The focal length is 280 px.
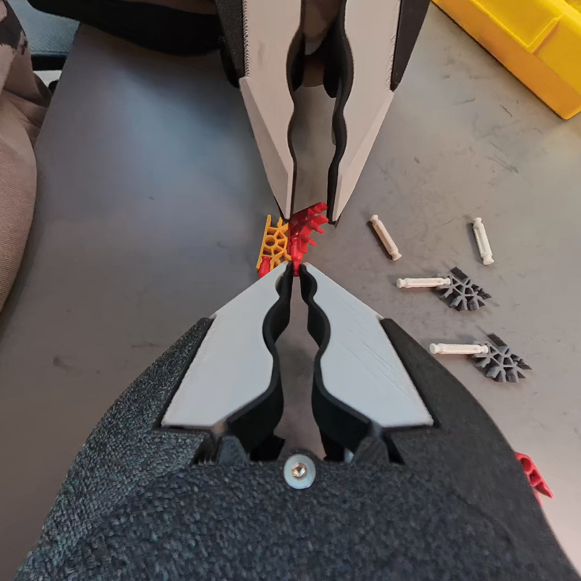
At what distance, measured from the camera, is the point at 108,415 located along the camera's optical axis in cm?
6.8

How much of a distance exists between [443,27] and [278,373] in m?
0.351

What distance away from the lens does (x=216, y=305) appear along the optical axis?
16.3cm

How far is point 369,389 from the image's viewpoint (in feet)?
0.233

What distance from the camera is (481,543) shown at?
0.042 metres

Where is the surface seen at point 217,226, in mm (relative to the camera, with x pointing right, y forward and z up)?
(-46, 178, 40)

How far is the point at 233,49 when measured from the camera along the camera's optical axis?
0.120m

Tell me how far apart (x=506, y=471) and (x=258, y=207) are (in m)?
0.172

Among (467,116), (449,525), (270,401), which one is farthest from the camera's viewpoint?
(467,116)

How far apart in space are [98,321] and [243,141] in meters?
0.150

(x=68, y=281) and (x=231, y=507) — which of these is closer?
(x=231, y=507)

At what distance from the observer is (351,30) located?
0.397ft

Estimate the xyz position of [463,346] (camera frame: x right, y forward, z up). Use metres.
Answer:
(0.101, 0.158, -0.033)

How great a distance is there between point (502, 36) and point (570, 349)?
254 millimetres

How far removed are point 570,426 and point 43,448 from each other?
28.1 cm

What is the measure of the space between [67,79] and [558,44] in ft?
1.162

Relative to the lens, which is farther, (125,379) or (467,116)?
(467,116)

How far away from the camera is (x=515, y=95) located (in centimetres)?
23.5

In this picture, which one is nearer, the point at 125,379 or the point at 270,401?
the point at 270,401

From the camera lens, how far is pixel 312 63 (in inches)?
6.65

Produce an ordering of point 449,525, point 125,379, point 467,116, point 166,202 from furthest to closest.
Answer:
point 467,116, point 166,202, point 125,379, point 449,525

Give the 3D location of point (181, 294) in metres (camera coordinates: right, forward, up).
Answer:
(-0.063, 0.164, -0.003)

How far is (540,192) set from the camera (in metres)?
0.204
